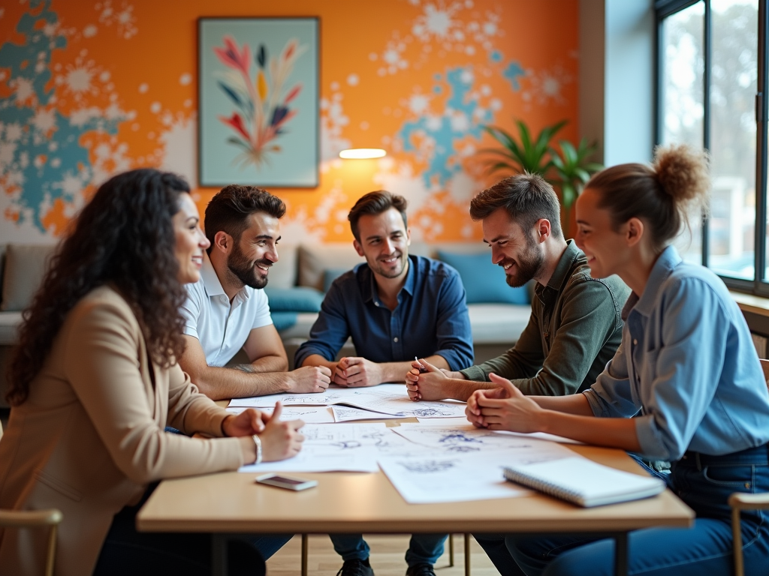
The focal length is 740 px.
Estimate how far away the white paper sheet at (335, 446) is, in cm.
148.5
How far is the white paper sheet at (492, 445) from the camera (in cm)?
152.1
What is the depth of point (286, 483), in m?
1.269
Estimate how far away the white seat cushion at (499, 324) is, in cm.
447.3
